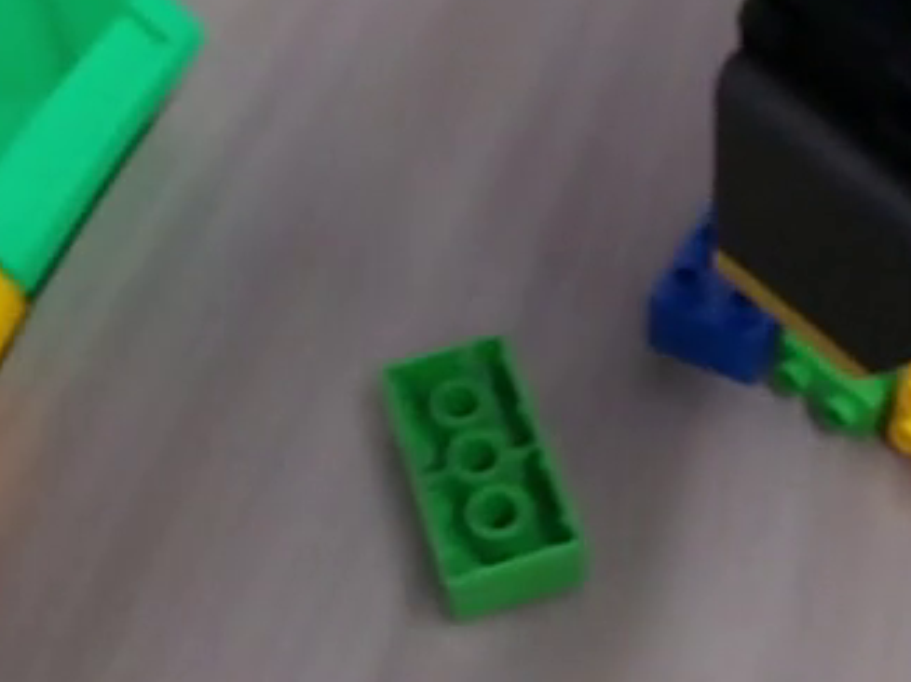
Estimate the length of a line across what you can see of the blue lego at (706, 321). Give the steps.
True size ≈ 3.5 cm
Opposite edges: (671, 266), (744, 382)
Size in the image = √((744 - 671)² + (382 - 266)²) = 137 px
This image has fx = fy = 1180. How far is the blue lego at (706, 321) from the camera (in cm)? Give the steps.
Distance from the camera = focal length × true size / size in the image = 1180 × 3.5 / 137 = 30.1 cm
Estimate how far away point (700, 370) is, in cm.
30.5
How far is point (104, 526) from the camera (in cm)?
29.0
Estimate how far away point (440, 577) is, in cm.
27.4
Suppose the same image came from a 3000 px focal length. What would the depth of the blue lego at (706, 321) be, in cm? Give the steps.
Distance from the camera = focal length × true size / size in the image = 3000 × 3.5 / 137 = 76.6 cm
